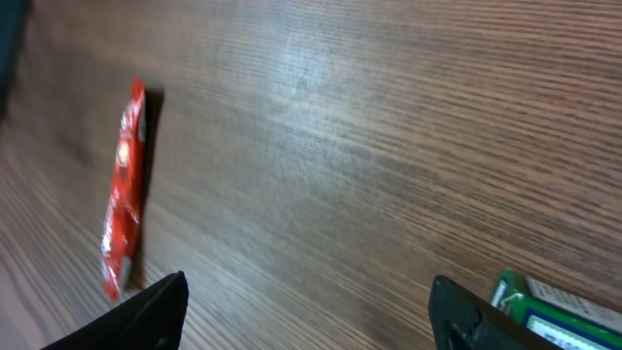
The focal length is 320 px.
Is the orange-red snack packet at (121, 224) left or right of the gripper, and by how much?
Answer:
12.8 cm to the left.
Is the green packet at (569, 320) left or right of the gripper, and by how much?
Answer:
8.4 cm to the right.
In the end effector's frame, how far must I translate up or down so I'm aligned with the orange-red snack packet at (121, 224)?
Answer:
4.9 cm down.
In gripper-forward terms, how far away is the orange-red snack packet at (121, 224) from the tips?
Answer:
About 10.8 cm.
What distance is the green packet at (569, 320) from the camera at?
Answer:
About 10.1 cm.
